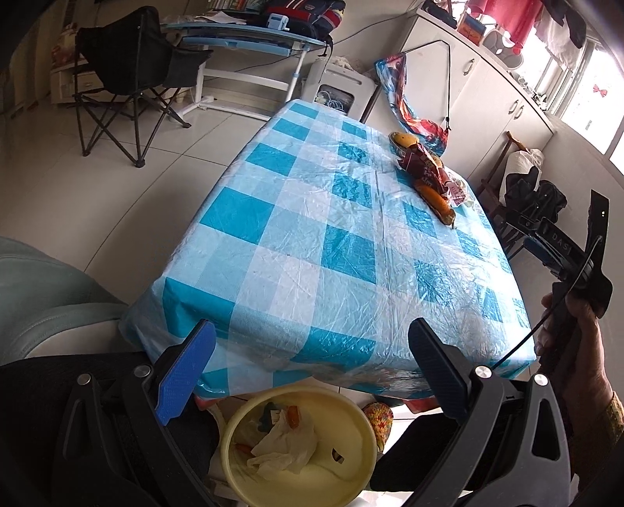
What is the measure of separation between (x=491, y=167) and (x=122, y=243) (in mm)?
1958

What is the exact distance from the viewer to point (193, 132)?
3.326 feet

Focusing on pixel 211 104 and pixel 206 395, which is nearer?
pixel 206 395

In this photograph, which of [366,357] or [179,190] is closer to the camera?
[366,357]

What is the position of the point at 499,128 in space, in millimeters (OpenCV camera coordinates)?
(1159, -769, 979)

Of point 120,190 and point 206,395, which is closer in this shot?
point 206,395

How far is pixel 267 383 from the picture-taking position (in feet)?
0.84

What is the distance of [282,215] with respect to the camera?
0.749 ft

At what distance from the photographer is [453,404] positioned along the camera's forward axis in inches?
2.38

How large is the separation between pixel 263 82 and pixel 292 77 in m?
0.17

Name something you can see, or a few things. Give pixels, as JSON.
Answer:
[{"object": "folding chair", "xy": [129, 74]}, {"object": "yellow bin", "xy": [351, 468]}]

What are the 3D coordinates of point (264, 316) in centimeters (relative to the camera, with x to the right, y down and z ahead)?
(-3.2, 4.4, 16.1)

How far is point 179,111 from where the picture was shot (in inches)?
41.84

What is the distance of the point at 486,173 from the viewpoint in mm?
1228

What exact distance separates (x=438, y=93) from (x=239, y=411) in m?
1.49

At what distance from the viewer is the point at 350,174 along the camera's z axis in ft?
1.06

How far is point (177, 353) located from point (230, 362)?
0.16m

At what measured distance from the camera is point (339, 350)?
169mm
